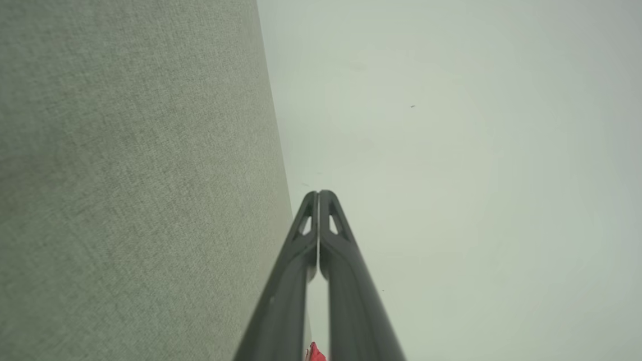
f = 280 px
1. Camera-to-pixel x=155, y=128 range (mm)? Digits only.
176
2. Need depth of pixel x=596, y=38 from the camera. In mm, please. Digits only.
407
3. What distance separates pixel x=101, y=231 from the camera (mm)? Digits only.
137
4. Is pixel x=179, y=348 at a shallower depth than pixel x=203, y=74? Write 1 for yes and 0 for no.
1
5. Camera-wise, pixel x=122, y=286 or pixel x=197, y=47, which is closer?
pixel x=122, y=286
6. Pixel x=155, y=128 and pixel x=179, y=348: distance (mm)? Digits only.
159
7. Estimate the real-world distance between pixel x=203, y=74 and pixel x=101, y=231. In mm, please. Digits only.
157
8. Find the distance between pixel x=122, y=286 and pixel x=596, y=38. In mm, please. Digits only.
657
